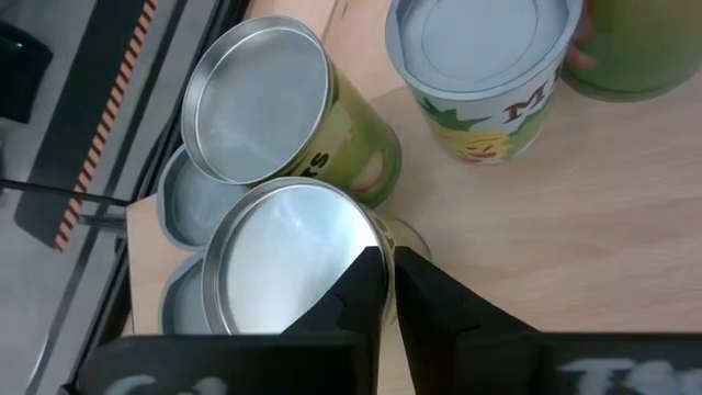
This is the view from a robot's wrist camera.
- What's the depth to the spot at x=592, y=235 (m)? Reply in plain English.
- I'd estimate 0.169 m.
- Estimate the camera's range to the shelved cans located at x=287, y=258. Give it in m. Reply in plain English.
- The camera is 0.124 m from the shelved cans located at x=287, y=258.
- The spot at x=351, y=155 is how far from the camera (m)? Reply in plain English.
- It's 0.153 m away.
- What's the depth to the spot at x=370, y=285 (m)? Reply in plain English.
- Around 0.078 m.
